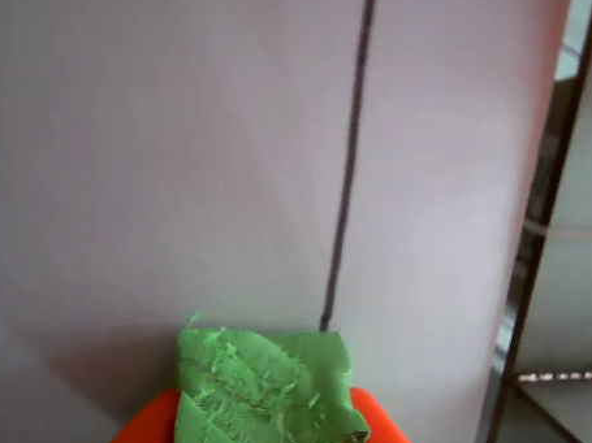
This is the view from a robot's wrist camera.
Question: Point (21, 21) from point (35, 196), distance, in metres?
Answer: 0.028 m

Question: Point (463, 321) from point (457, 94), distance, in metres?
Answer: 0.050 m

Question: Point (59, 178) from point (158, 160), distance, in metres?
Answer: 0.016 m

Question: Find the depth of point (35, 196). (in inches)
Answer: 3.1 in

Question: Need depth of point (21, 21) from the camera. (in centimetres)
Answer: 7.2 cm

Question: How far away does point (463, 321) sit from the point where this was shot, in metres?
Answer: 0.101 m

